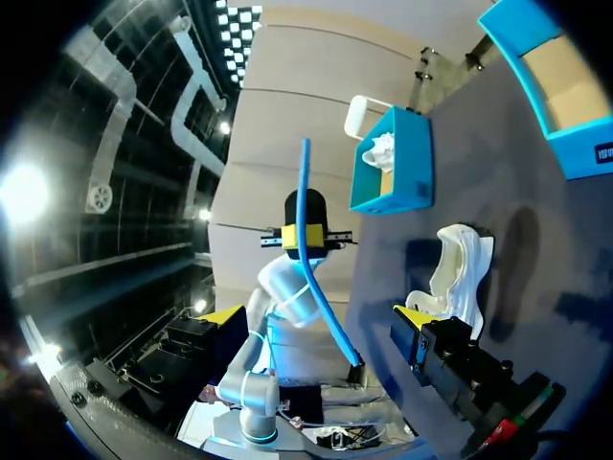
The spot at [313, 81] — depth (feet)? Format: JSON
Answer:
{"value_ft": 5.3}
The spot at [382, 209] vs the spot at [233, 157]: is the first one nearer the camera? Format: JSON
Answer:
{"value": true}
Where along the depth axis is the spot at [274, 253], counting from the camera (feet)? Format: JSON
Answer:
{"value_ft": 6.1}
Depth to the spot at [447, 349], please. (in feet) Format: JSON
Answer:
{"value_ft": 0.2}
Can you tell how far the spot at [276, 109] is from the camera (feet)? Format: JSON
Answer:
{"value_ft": 5.6}
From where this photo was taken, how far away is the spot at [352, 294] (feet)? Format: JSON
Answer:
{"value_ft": 3.5}
